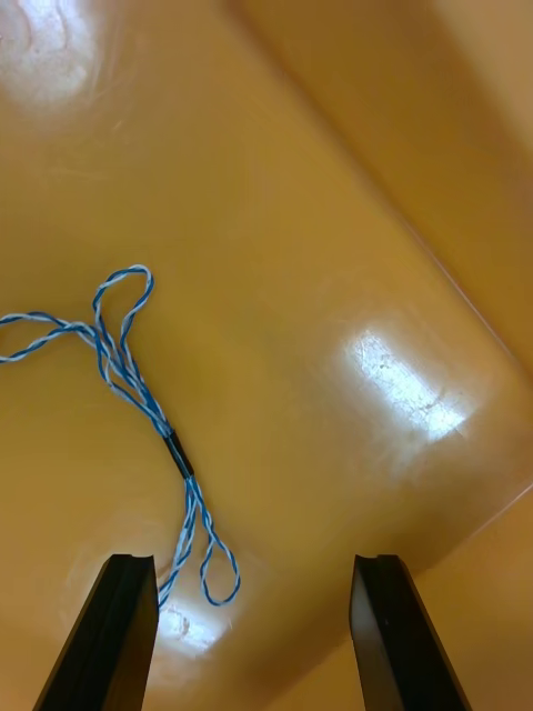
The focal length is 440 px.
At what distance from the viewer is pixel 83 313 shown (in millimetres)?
145

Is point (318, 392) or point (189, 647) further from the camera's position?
point (189, 647)

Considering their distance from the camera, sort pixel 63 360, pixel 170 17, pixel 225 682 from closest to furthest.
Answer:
pixel 170 17
pixel 63 360
pixel 225 682

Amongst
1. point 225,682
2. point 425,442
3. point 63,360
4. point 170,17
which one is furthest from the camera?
point 225,682

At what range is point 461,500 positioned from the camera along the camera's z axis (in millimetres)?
189

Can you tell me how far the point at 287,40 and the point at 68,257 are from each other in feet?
0.304

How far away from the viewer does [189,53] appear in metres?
0.129

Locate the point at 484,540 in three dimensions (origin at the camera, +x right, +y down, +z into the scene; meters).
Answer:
(0.101, 0.082, 0.192)

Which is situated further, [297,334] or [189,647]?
[189,647]

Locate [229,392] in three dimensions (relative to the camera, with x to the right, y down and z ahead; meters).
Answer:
(-0.010, 0.014, 0.160)

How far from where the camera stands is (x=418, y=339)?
0.540 ft

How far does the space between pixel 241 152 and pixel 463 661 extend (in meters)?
0.204

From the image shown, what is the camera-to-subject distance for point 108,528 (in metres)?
0.169

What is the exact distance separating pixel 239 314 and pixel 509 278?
91 millimetres

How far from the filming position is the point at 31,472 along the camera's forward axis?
158 mm

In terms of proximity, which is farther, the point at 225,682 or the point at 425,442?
the point at 225,682

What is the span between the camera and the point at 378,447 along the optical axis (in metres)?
0.175

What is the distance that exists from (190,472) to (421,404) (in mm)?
93

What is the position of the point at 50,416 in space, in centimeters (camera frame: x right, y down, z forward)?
(-7.2, 2.1, 15.3)

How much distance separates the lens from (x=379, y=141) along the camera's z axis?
0.134 meters

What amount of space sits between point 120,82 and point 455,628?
23.3cm

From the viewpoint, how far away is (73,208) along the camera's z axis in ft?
0.446
